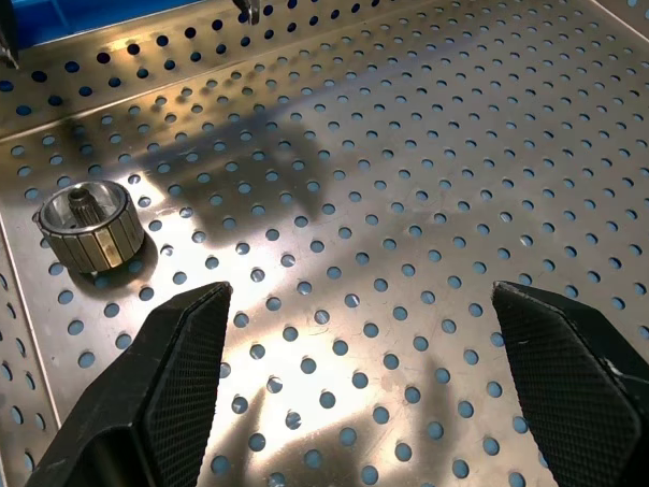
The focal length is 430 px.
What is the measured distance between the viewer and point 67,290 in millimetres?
171

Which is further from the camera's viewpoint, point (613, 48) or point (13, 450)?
point (613, 48)

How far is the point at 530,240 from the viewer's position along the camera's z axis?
0.208m

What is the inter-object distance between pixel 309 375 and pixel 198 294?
89mm

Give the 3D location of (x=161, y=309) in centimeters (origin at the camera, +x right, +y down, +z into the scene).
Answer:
(-3.1, 1.3, 8.0)

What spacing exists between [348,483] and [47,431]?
10.6 cm

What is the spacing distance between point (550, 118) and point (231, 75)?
0.614 ft

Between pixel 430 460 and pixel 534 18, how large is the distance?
292mm

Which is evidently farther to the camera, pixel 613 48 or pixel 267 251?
pixel 613 48

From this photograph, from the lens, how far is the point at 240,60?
24.5 cm

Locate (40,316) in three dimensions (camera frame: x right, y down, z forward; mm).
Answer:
(-113, 29, 163)

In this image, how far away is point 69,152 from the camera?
0.205 metres

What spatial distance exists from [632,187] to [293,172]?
18.2 cm

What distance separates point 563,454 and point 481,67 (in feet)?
0.807

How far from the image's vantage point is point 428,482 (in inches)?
5.99

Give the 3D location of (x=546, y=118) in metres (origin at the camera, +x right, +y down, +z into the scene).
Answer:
(0.129, -0.072, 0.248)

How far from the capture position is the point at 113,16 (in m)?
0.196

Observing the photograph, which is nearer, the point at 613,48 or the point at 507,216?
the point at 507,216

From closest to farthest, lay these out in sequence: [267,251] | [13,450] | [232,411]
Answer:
[13,450] → [232,411] → [267,251]

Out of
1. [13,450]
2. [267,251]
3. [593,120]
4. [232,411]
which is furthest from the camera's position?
[593,120]

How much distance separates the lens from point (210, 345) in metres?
0.087

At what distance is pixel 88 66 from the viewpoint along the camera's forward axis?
201mm

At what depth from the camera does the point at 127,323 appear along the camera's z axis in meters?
0.167
